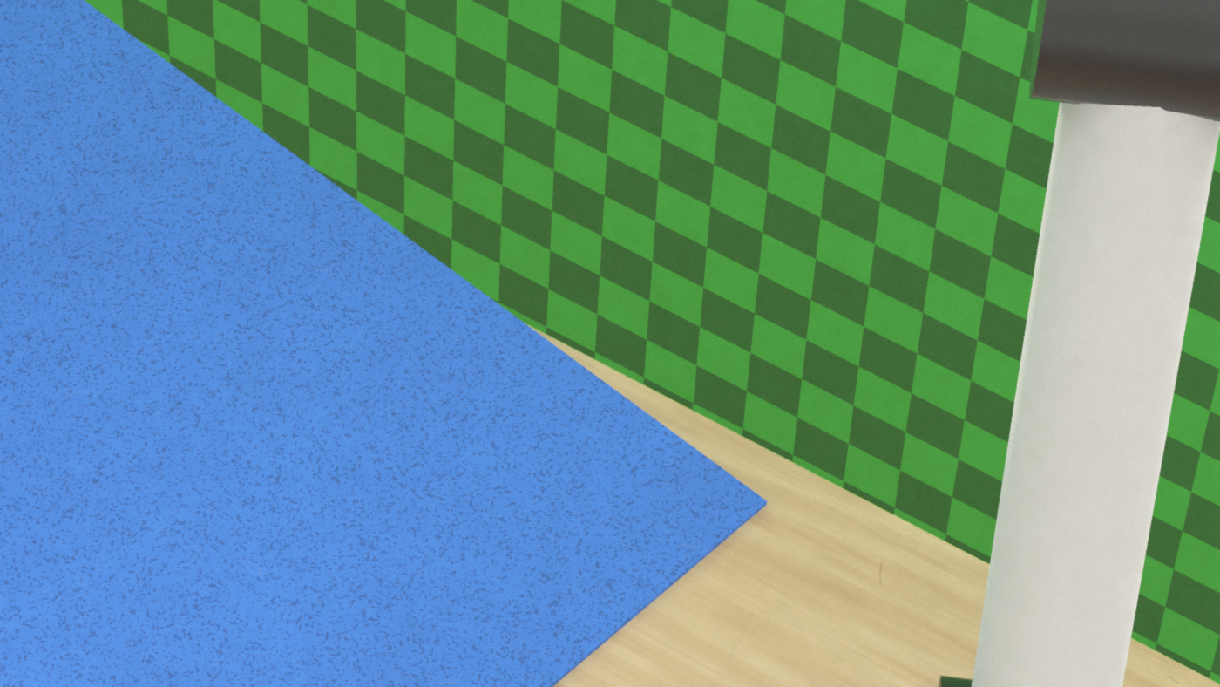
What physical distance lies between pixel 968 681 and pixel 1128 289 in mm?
215

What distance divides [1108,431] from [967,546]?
96.3cm

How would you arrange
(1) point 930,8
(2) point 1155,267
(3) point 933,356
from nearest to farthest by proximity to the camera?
(2) point 1155,267
(1) point 930,8
(3) point 933,356

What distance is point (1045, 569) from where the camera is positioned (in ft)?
5.240

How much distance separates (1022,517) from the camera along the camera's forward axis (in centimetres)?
159.4

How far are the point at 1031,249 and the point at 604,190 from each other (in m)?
0.289

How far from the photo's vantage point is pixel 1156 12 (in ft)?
4.799

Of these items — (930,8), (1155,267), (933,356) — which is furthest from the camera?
(933,356)

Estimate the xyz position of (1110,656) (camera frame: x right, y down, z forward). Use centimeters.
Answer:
(18.5, 11.6, 162.5)

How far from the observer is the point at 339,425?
6.352ft

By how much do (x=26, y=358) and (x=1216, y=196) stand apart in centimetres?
62.7

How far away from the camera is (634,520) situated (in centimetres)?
190.8

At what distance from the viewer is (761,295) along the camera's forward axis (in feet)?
8.121

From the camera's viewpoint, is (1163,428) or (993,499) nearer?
(1163,428)

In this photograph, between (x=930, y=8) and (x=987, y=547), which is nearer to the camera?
(x=930, y=8)

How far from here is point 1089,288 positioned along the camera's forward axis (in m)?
1.531

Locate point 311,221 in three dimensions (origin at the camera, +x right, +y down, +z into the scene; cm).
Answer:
(-13.7, -5.6, 201.4)

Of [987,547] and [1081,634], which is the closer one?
[1081,634]

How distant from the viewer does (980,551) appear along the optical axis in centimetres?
251.6

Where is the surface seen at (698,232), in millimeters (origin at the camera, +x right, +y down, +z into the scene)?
(50, -63, 2470)

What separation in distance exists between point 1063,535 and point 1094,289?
10.5 centimetres

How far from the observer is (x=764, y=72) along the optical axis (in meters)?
2.347

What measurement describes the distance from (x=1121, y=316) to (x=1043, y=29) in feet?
0.399
